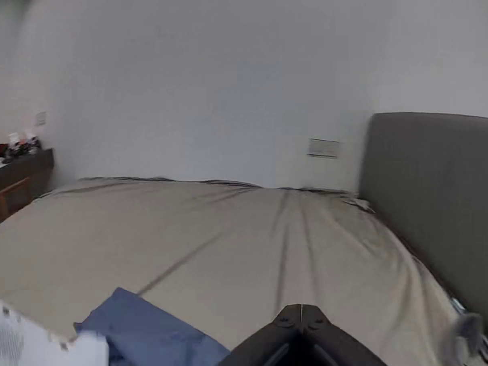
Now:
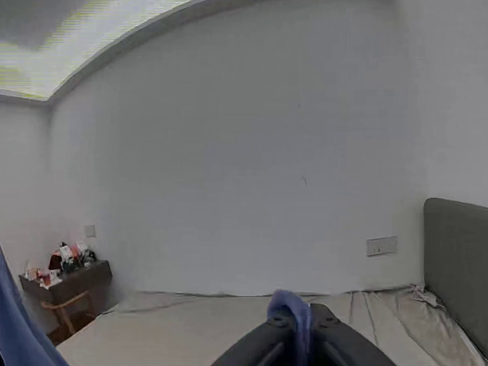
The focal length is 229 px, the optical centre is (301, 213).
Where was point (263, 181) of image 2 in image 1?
[221, 68]
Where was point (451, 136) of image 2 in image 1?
[409, 69]
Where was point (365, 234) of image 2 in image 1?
[308, 133]
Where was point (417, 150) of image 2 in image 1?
[373, 70]
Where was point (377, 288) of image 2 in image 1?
[312, 187]
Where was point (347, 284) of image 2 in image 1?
[282, 180]
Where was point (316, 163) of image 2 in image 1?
[274, 58]
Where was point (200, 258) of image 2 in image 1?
[144, 140]
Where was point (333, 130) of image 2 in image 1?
[297, 34]
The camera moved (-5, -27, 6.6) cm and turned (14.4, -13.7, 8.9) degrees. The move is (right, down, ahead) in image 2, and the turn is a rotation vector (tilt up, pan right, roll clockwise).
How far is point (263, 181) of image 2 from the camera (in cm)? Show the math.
Same point in image 1: (221, 68)
Lens distortion: too large to triangulate
Depth by eye: about 121.0 cm
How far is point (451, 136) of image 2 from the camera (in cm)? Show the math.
Same point in image 1: (409, 69)
Lens distortion: too large to triangulate
Depth by eye: about 108.1 cm
